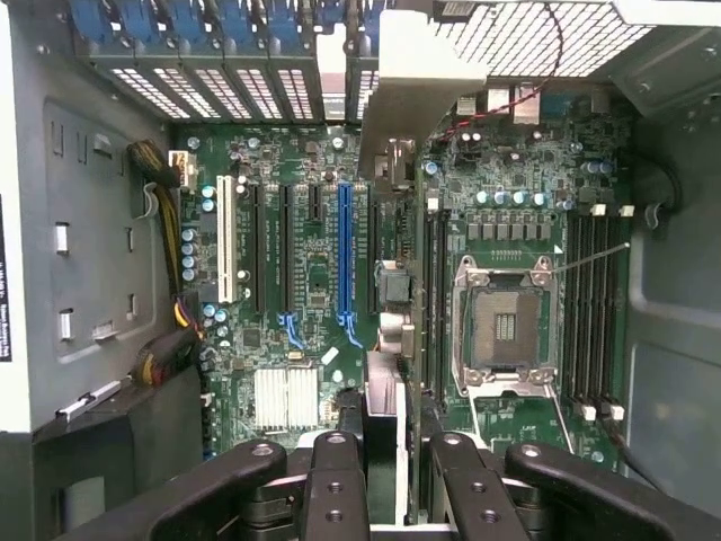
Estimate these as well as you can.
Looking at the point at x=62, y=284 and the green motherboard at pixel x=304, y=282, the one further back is the green motherboard at pixel x=304, y=282.
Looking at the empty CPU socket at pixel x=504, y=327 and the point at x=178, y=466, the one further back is the empty CPU socket at pixel x=504, y=327.
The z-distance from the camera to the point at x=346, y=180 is 31 centimeters.
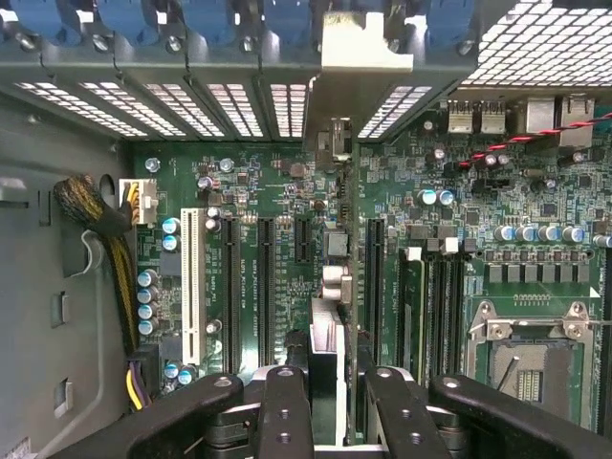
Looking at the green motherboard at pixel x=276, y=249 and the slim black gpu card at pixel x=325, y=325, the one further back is the green motherboard.
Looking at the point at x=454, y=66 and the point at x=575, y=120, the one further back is the point at x=575, y=120.
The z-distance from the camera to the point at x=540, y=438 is 8 centimeters.
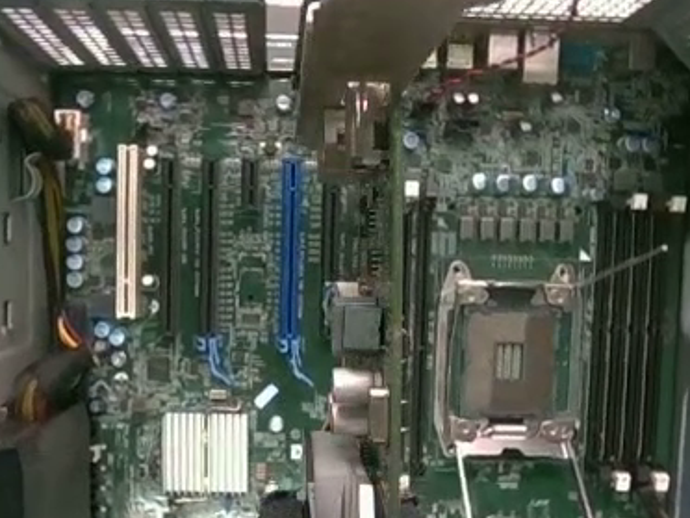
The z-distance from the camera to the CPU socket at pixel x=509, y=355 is 39 centimeters.
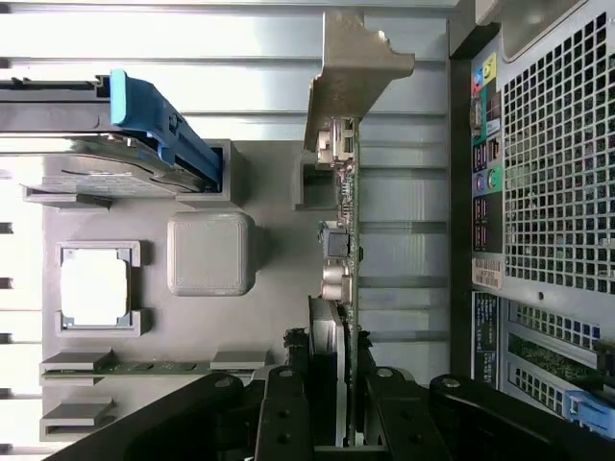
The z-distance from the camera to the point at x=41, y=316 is 27 centimeters.
